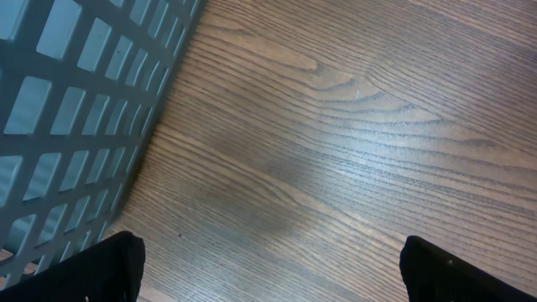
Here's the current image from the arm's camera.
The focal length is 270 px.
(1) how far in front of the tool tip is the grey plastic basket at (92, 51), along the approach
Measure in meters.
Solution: around 0.074 m
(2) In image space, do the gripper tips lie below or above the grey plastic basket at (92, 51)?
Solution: below
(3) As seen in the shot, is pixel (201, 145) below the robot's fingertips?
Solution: no
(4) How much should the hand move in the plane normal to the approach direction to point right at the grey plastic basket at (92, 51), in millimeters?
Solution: left: 89 mm and up: 58 mm
